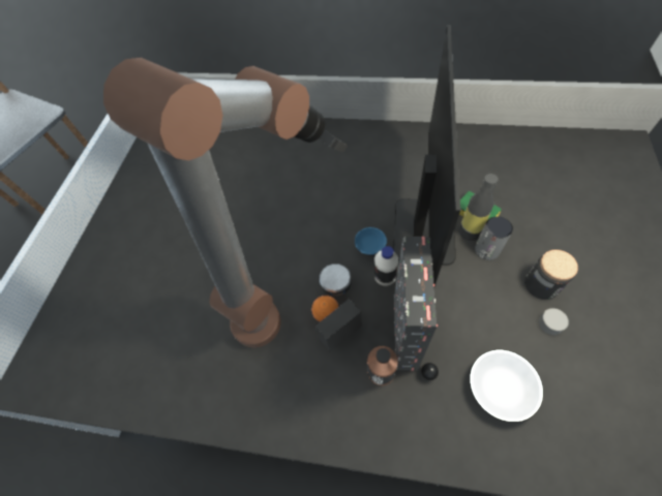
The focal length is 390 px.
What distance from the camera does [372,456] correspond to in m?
0.851

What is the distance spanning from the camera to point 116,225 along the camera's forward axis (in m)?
1.239

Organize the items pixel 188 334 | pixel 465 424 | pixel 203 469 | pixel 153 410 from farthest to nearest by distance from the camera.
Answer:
pixel 203 469 → pixel 188 334 → pixel 153 410 → pixel 465 424

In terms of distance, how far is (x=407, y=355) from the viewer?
837mm

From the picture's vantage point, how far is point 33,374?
3.307 feet

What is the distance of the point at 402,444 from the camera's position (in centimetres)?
85.7

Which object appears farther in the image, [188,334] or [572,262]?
[188,334]

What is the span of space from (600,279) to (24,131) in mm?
2296

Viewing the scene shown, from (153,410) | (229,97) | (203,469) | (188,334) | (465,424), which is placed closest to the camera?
(229,97)

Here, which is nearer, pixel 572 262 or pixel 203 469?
pixel 572 262

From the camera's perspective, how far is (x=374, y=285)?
3.477 ft

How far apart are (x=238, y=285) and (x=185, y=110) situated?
0.404 metres

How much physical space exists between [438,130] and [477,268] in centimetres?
38.8

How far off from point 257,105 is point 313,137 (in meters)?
0.212

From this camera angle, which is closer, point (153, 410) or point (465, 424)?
point (465, 424)

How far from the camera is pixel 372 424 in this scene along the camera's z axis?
88.4 centimetres

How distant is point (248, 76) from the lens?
0.671m

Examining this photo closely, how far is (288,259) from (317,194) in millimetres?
246

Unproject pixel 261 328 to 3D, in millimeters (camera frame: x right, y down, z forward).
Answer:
(-174, 199, 973)

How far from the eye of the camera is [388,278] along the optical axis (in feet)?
3.348

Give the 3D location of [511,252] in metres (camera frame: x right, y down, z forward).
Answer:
(0.497, 0.013, 1.078)

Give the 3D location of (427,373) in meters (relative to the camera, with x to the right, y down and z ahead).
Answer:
(0.221, 0.288, 0.896)

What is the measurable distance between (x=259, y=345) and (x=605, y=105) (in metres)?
1.260
